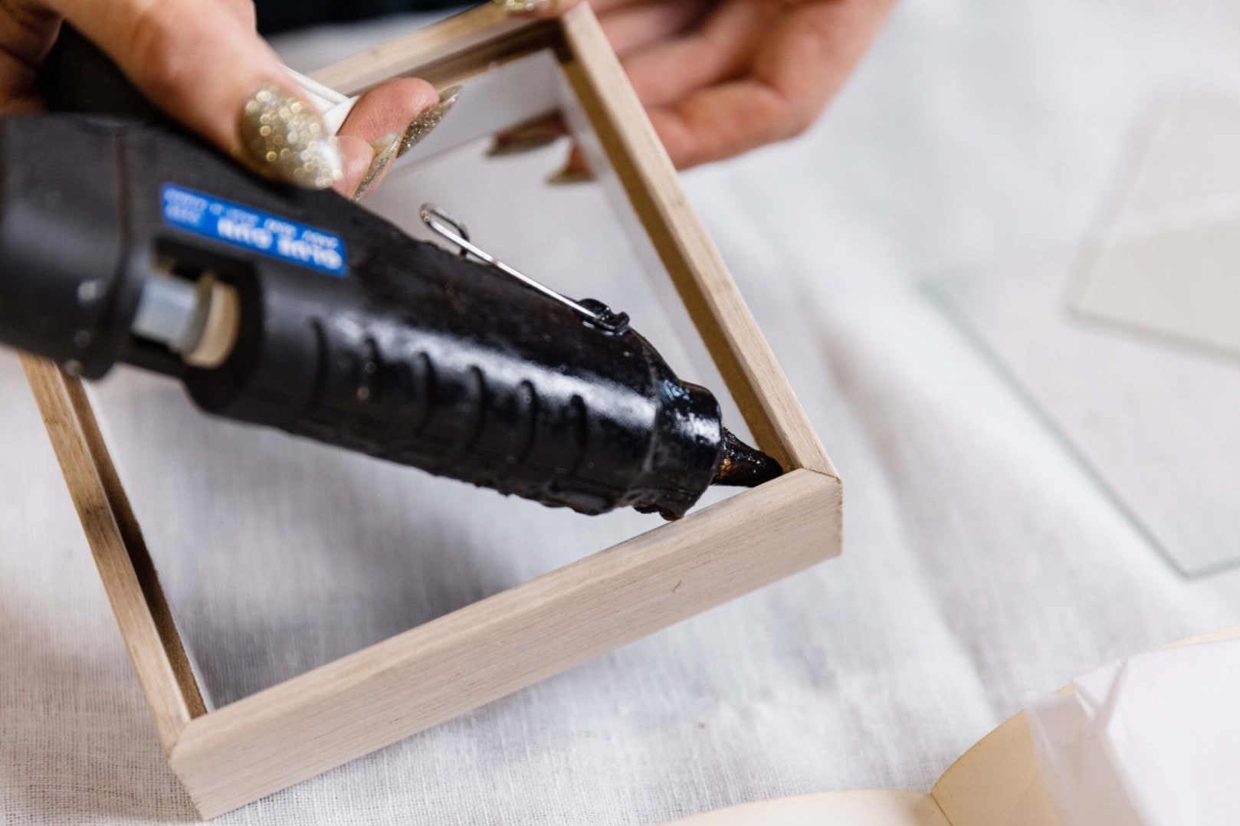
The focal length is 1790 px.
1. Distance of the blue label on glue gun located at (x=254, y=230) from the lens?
Measured from the camera, the blue label on glue gun located at (x=254, y=230) is 30.5 cm away.
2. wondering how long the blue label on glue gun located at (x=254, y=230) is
The longest visible dimension of the blue label on glue gun located at (x=254, y=230) is 3.3 cm.
